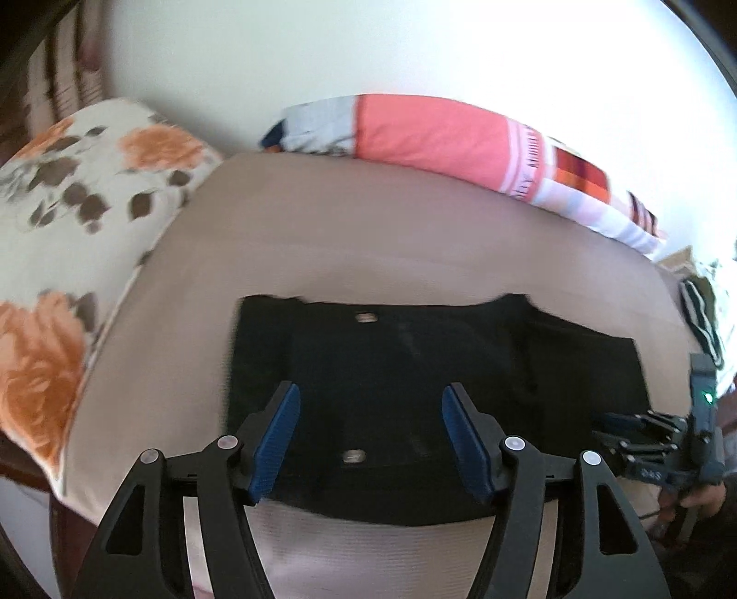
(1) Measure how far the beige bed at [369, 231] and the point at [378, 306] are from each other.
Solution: I'd say 13.9 centimetres.
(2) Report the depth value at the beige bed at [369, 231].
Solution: Close to 36.0 centimetres.
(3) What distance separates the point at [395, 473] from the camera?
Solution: About 18.4 centimetres from the camera.
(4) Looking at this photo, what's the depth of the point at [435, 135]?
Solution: I'd estimate 42.5 centimetres.
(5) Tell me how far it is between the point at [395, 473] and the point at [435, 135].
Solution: That's roughly 50.5 centimetres.
